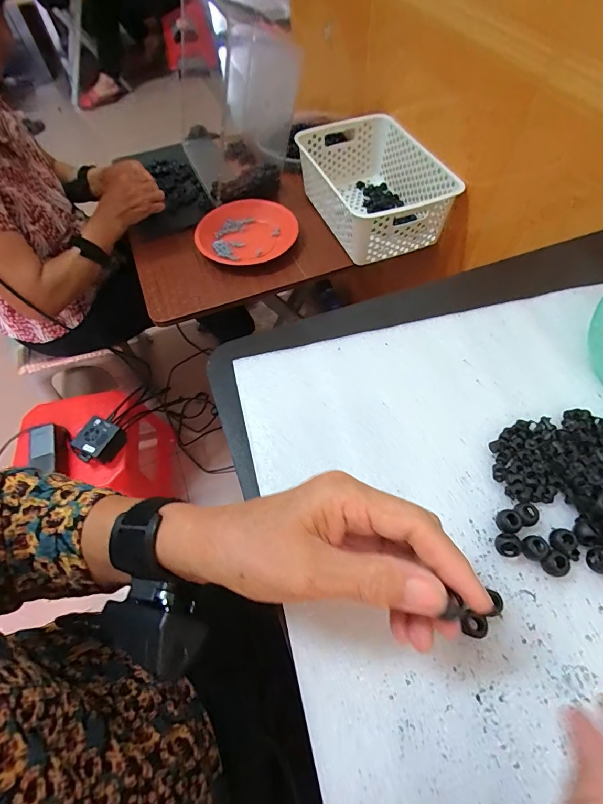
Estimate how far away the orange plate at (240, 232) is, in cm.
77.2
